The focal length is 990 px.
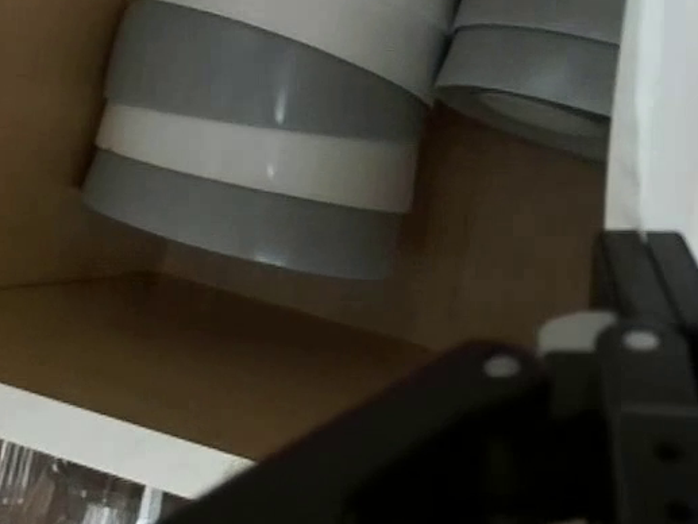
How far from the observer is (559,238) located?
640 millimetres

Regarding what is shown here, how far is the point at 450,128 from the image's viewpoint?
0.659 metres

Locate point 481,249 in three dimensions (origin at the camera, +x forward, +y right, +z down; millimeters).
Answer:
(655, 89, -9)

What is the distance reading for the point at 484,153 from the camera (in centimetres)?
65.3

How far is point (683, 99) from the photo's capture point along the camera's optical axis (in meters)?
0.173

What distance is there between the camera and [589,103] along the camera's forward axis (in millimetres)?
440

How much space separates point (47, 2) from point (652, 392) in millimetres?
429

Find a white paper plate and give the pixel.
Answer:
(691, 19)

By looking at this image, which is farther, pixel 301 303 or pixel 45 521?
pixel 301 303

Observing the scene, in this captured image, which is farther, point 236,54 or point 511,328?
point 511,328

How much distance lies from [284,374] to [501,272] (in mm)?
215

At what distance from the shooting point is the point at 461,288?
25.92 inches

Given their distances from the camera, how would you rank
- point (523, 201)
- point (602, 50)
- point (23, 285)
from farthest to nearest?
point (523, 201) → point (23, 285) → point (602, 50)

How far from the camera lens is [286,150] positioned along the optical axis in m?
0.479

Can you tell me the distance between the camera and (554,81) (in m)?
0.449

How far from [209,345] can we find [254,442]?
5.69 inches

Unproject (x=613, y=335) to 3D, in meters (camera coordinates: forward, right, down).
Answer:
(0.125, 0.034, 0.009)

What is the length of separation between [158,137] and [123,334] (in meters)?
0.095
